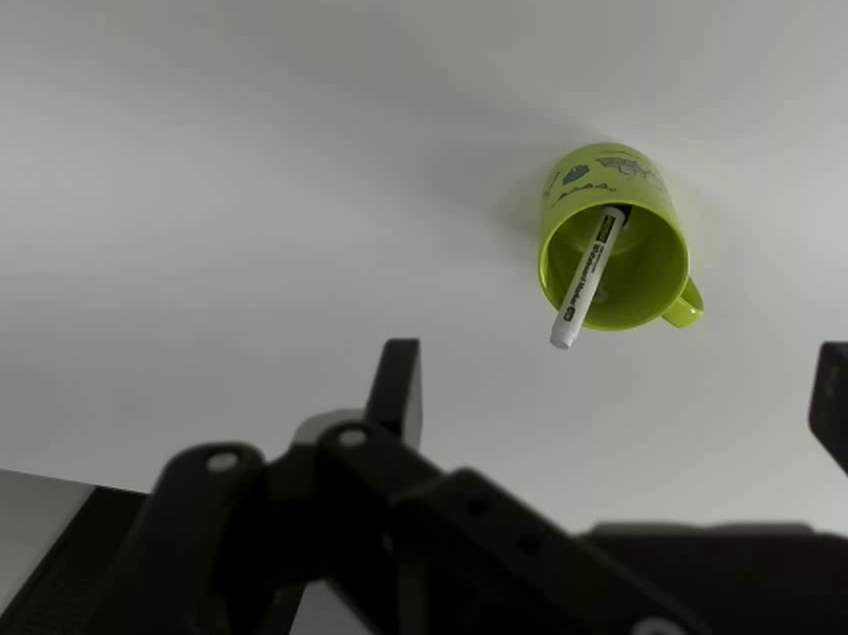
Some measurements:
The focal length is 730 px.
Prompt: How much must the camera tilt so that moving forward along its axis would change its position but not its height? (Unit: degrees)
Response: 57

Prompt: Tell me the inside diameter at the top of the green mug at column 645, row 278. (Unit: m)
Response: 0.08

